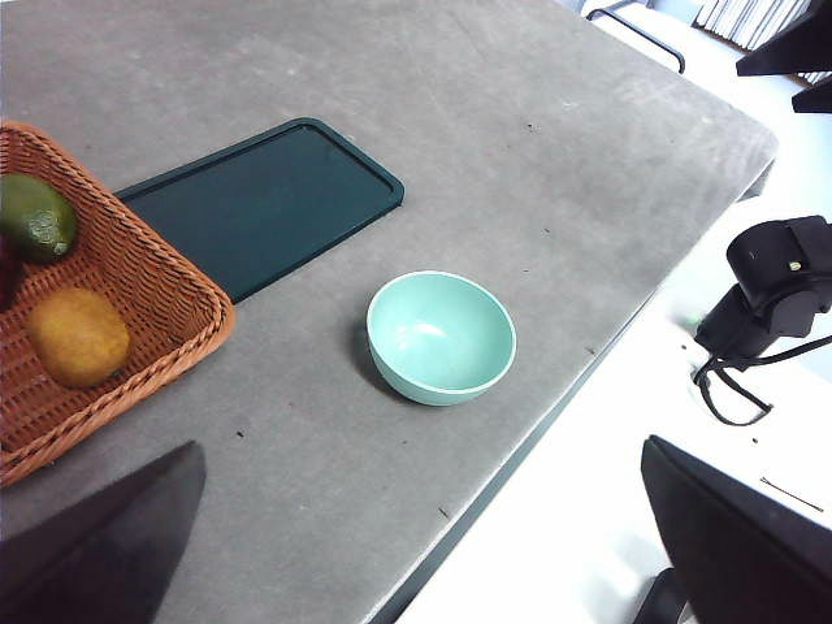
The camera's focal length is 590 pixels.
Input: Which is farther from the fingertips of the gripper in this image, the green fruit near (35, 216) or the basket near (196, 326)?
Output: the green fruit
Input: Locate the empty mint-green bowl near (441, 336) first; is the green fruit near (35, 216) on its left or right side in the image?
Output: left
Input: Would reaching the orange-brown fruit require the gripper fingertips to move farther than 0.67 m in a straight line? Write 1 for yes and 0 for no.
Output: 0
